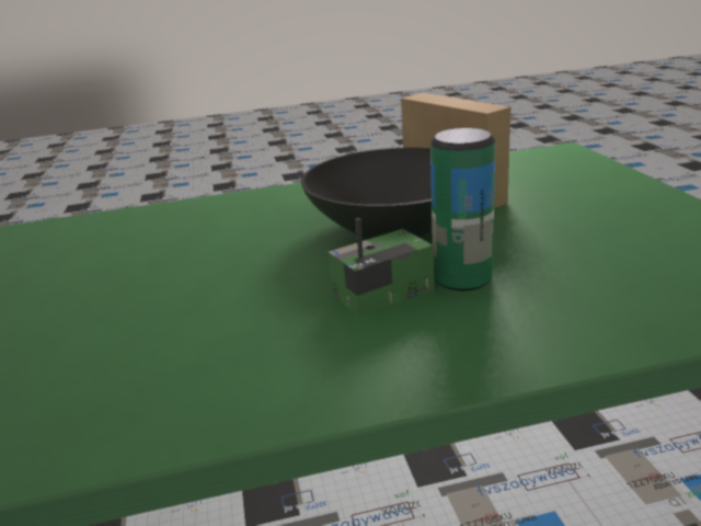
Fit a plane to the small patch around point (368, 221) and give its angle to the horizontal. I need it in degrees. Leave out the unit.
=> 54
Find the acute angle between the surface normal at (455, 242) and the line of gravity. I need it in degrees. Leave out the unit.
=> 90
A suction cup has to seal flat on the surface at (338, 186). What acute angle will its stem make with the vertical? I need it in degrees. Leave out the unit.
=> 49
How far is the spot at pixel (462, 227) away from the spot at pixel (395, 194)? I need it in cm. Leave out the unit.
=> 23
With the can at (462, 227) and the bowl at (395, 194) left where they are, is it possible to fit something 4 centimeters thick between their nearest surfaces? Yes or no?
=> no
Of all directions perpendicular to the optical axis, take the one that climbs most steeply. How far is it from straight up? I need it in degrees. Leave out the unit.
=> 26
